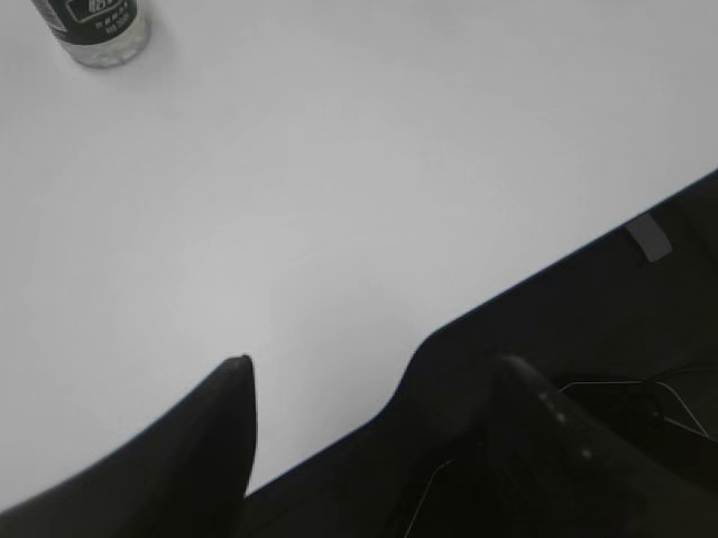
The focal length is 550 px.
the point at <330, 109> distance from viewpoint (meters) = 0.375
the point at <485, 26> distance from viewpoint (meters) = 0.402
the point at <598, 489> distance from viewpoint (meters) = 0.071
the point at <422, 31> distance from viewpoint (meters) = 0.400
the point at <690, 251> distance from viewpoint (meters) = 1.194
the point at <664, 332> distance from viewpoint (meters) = 1.130
